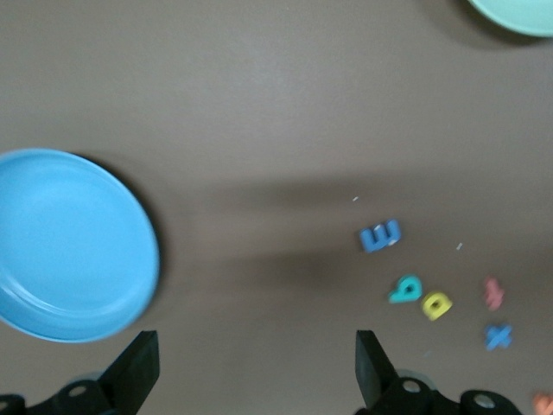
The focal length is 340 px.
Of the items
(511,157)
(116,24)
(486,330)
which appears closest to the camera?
(116,24)

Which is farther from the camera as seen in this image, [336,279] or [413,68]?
[336,279]

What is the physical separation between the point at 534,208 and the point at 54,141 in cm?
48.4

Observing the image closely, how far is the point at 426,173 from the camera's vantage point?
1.083 feet

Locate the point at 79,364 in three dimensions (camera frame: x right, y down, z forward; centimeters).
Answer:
(-22.9, 17.5, 37.9)

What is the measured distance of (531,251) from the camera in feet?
1.139

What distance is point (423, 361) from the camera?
1.236 feet

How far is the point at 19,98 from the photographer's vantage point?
1.038 ft

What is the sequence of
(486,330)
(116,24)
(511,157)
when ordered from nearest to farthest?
(116,24) → (511,157) → (486,330)

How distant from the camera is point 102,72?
1.020 ft

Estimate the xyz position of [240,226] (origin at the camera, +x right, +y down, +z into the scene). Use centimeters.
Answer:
(-3.9, 1.5, 34.3)

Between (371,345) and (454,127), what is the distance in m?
0.266

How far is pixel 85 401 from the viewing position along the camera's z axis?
0.098 meters

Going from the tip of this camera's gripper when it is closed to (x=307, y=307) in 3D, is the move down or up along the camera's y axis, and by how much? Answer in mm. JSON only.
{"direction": "down", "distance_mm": 42}

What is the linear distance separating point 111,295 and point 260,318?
0.160 m

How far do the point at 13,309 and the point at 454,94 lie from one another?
49.2cm

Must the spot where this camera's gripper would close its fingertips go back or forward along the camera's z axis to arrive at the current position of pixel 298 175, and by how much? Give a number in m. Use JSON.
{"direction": "forward", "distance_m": 0.167}

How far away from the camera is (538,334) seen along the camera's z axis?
0.368 m

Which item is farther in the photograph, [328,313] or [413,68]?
[328,313]

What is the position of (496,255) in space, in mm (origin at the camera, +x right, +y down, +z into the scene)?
(228, 46, 348)

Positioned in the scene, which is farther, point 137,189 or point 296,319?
point 296,319

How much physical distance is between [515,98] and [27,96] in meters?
0.463

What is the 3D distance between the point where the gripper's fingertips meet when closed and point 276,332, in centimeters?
21.7

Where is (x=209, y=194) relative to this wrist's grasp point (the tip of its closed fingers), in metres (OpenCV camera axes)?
(-0.059, -0.079, 0.171)

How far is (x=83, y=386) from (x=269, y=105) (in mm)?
269

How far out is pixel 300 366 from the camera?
1.241 ft

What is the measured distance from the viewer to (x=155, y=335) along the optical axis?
148 mm
